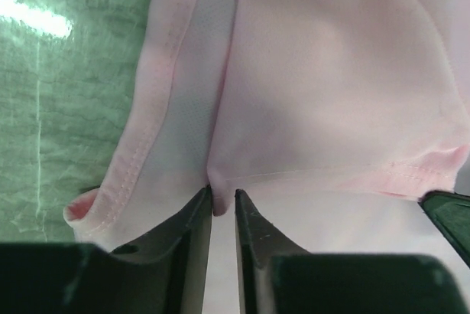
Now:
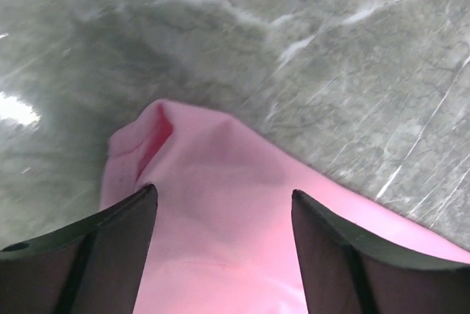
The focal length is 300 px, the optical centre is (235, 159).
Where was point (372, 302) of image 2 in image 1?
on the gripper
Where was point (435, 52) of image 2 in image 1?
out of view
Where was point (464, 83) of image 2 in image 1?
out of view
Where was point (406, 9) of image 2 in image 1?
out of view
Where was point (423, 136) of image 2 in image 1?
out of view
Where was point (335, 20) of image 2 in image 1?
out of view
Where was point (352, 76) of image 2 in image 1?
out of view
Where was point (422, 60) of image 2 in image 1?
out of view
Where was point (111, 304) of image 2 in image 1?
on the gripper
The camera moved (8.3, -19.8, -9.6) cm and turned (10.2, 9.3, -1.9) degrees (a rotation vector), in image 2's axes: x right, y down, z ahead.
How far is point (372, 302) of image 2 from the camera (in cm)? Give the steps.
Same point in image 1: it moves with the camera, so can't triangulate
Estimated depth ≈ 6.3 cm
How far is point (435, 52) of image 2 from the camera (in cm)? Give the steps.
Same point in image 1: out of view, so can't triangulate
Estimated depth ≈ 18.5 cm
